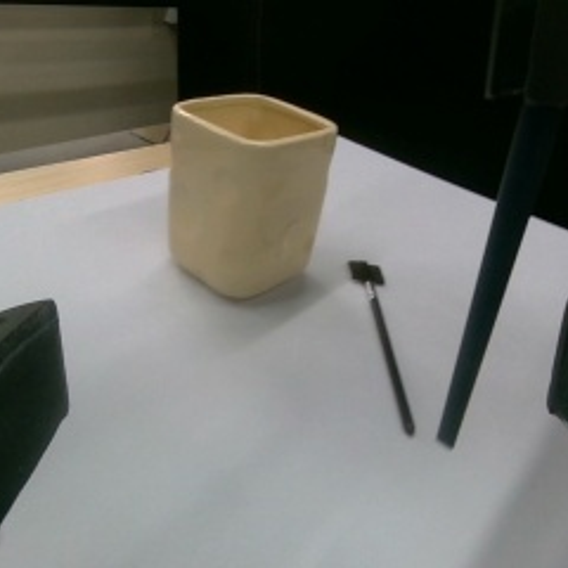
The longest visible dimension of the beige cup @ column 254, row 145 is 13.9 cm.
The beige cup @ column 254, row 145 measures 9.6 cm across.
Along the camera's viewing axis, the beige cup @ column 254, row 145 is 27.7 cm out.
The distance between the lens and the thin black rod @ column 533, row 143 is 10.4 cm.
